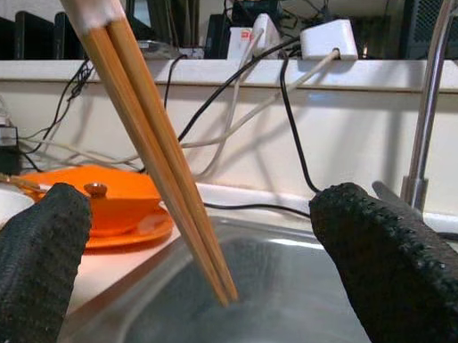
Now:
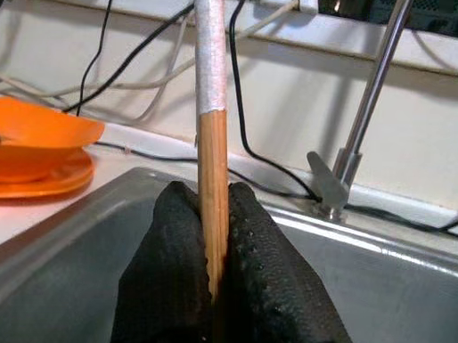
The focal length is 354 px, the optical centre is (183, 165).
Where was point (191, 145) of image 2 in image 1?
[254, 192]
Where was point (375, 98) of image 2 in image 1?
[430, 125]
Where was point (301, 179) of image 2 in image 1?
hidden
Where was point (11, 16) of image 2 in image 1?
[83, 100]
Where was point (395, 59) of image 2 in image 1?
[441, 87]
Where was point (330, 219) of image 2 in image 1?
hidden
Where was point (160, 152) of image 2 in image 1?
[227, 202]
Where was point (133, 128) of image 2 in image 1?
[197, 183]
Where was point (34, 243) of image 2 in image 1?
[141, 281]
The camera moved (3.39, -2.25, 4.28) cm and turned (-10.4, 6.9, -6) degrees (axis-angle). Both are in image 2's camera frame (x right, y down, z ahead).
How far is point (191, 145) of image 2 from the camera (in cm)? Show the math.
Match in image 1: (254, 192)
Lens distortion: small
Without the rotation = (254, 192) rotated by (10.4, -6.9, 6) degrees = (211, 133)
Parallax in x = 211 − 191 = 20 px
Pixels from centre = 211 − 183 = 28 px
Depth = (focal length × move right − pixels from centre × move ahead) ÷ parallax = (354 × 3.39 − 28 × 4.28) ÷ 20 = (1200.06 − 119.84) ÷ 20 = 1080.22 ÷ 20 = 54.0 cm
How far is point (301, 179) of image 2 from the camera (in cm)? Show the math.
Match in image 1: hidden, so can't triangulate
Estimated depth ≈ 49.4 cm
